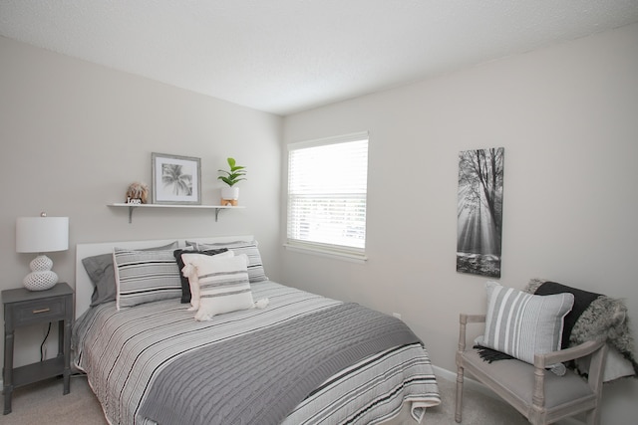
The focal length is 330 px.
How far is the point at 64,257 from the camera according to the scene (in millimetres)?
2576

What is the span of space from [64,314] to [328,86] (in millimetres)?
2767

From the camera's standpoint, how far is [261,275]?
324 centimetres

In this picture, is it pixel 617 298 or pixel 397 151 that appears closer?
pixel 617 298

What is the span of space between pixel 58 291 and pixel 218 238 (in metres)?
1.46

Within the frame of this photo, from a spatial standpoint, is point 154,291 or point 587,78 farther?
point 154,291

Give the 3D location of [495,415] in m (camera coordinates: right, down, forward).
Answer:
(1.21, 1.39, 2.24)

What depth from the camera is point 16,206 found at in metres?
2.37

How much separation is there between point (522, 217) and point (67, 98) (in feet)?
11.7

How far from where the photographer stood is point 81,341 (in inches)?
95.6

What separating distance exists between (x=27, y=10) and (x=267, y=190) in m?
2.53

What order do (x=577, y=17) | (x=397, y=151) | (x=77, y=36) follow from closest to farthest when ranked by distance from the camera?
1. (x=577, y=17)
2. (x=77, y=36)
3. (x=397, y=151)

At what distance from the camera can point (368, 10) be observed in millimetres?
1860

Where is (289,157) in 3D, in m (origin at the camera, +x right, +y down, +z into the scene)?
(-0.37, -0.68, 4.07)

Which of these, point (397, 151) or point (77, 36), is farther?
point (397, 151)

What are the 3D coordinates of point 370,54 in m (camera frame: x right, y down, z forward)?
(0.38, -1.16, 2.39)

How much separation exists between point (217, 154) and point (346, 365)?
261 cm

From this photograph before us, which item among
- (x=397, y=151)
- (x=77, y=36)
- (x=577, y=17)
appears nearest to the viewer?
(x=577, y=17)

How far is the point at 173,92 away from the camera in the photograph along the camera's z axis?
3133 millimetres

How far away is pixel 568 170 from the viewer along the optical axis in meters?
2.16

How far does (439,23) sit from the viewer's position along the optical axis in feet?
6.48

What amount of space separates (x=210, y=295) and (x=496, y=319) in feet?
6.22

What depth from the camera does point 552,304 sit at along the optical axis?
188cm
